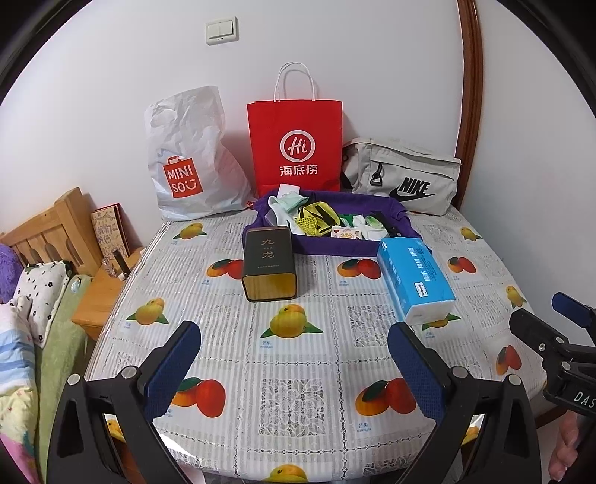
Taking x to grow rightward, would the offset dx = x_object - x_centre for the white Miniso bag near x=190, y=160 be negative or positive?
negative
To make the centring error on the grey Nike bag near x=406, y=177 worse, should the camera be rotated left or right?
left
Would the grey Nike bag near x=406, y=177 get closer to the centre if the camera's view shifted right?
yes
